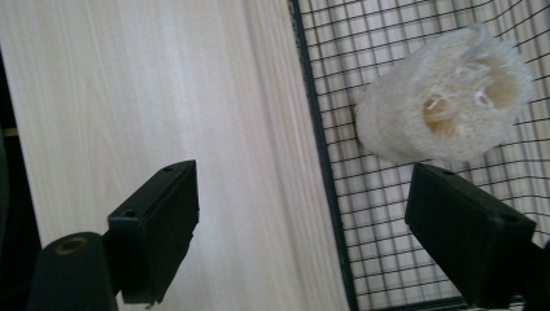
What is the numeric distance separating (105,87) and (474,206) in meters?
0.257

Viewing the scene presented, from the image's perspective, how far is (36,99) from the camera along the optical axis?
0.233 metres

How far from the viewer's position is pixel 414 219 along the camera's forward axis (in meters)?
0.094

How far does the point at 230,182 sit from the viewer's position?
0.224 m

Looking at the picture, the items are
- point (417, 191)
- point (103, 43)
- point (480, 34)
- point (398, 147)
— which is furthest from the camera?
point (103, 43)

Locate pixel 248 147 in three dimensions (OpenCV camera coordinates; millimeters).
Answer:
(-20, -7, 223)

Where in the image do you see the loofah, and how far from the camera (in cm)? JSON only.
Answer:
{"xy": [448, 103], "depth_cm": 13.4}

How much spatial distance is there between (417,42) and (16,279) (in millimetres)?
486

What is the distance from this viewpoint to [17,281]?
330mm

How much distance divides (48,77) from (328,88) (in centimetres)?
23.1

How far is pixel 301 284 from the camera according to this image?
22.1cm

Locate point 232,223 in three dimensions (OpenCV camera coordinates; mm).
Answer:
(-33, 54, 224)

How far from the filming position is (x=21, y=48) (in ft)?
0.767

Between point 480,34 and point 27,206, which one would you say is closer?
point 480,34

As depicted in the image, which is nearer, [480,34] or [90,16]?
[480,34]

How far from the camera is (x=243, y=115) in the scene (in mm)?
222

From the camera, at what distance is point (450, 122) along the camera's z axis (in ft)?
0.451

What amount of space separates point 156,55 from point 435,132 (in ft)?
0.683
